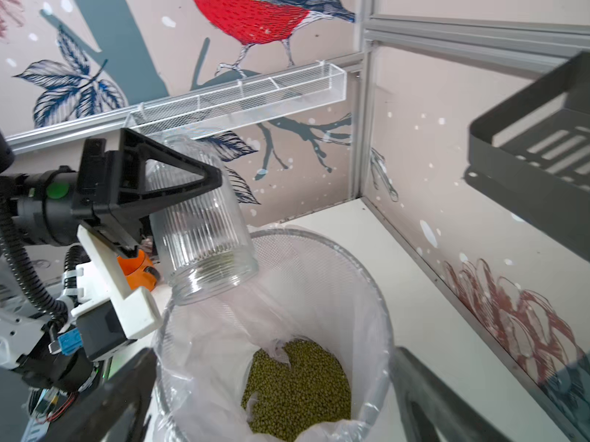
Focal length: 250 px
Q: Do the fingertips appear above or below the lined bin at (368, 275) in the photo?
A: below
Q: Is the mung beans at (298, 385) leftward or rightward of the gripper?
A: right
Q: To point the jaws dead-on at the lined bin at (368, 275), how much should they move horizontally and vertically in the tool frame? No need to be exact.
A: right 4 inches, then down 3 inches
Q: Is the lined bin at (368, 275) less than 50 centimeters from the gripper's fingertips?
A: yes
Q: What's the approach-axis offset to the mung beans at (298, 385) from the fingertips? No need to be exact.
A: approx. 7 inches
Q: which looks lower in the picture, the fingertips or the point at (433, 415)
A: the point at (433, 415)
